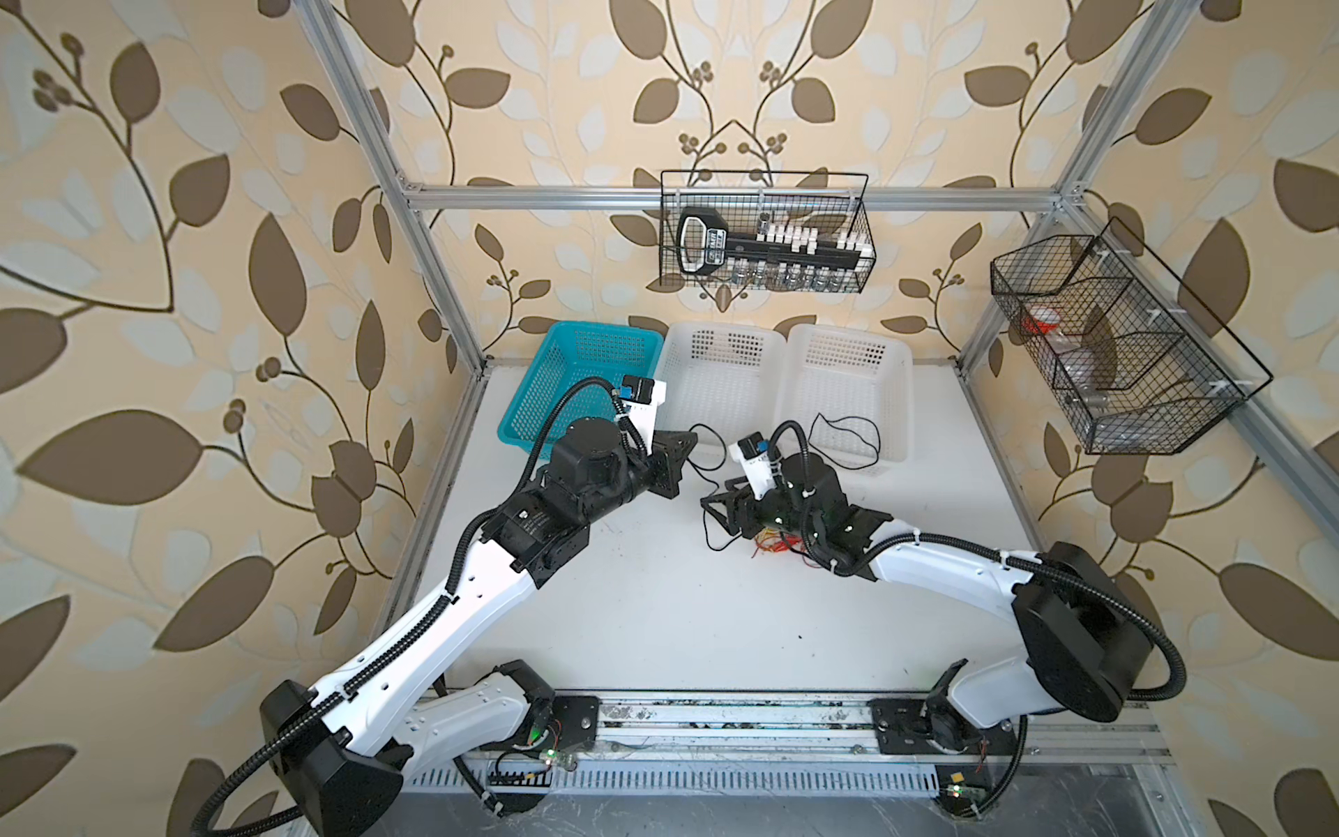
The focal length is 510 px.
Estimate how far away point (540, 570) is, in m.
0.49
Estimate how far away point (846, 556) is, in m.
0.63
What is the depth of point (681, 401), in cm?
115.2
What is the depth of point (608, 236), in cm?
100.4
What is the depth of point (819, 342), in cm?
115.9
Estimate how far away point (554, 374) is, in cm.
115.6
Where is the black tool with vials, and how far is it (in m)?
(784, 254), 0.838 m
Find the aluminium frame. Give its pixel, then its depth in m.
(434, 256), 1.028 m
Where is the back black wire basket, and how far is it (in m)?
(720, 229), 0.834 m
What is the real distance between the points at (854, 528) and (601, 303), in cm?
74.0
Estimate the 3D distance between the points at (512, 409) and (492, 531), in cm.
54.9
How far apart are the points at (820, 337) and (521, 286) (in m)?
0.66
